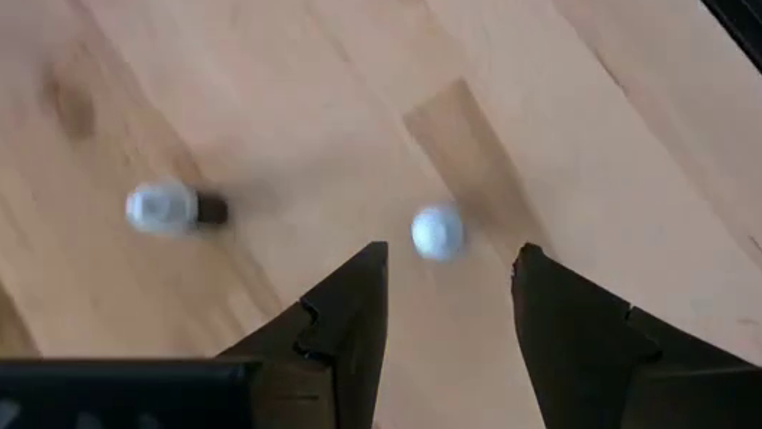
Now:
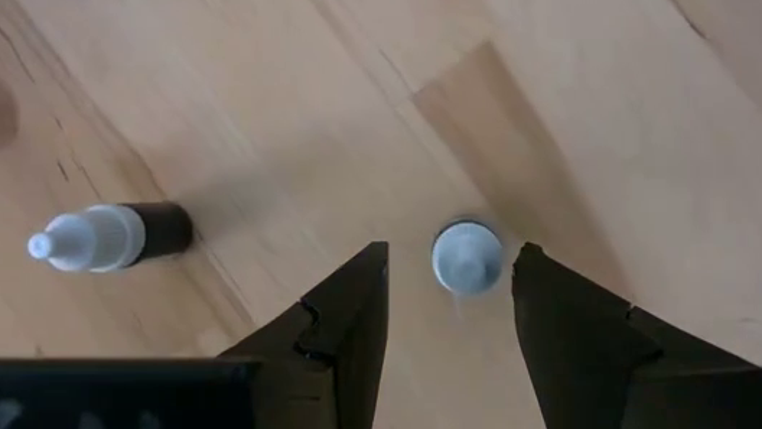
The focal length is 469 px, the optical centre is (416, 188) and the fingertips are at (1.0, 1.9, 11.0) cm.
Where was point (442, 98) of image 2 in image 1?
[425, 120]
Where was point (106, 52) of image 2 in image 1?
[168, 72]
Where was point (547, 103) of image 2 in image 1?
[505, 129]
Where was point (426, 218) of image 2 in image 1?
[410, 211]
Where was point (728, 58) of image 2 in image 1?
[643, 108]
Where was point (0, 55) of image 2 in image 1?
[85, 71]
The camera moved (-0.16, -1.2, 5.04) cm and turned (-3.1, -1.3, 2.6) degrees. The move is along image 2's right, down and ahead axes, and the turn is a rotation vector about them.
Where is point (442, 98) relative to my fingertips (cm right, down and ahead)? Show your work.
Match in image 1: (425, 120)
Lens distortion: small
Without the rotation = (425, 120) rotated by (3.1, 1.3, -2.6) degrees = (432, 93)
Parallax in x = 432 - 442 = -10 px
Pixels from centre = 432 - 416 = 16 px
Depth = (focal length · move right - pixels from centre · move ahead) / parallax = (469 · (-0.16) - 16 · 5.04) / (-10) = (-75.04 - 80.64) / (-10) = -155.68 / (-10) = 15.6 cm
Right of the camera = (x - centre x) · depth / focal length = (442 - 416) · 15.6 / 469 = 0.9 cm
Down from the camera = (y - centre y) · depth / focal length = (98 - 188) · 15.6 / 469 = -3.0 cm
From the fingertips = (right, down, depth) - fingertips = (0.9, -3.0, 15.6) - (1.0, 1.9, 11.0) = (-0.1, -4.9, 4.6) cm
Between the fingers? no
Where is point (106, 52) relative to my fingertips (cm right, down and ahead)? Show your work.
Match in image 1: (168, 72)
Lens distortion: small
Without the rotation = (168, 72) rotated by (3.1, 1.3, -2.6) degrees = (172, 57)
Parallax in x = 172 - 106 = 66 px
Pixels from centre = 172 - 416 = -244 px
Depth = (focal length · move right - pixels from centre · move ahead) / parallax = (469 · (-0.16) - (-244) · 5.04) / 66 = (-75.04 - (-1229.76)) / 66 = 1154.72 / 66 = 17.5 cm
Right of the camera ≈ -11.7 cm
Down from the camera ≈ -5.2 cm
From the fingertips = (right, down, depth) - fingertips = (-11.7, -5.2, 17.5) - (1.0, 1.9, 11.0) = (-12.7, -7.1, 6.5) cm
Between the fingers? no
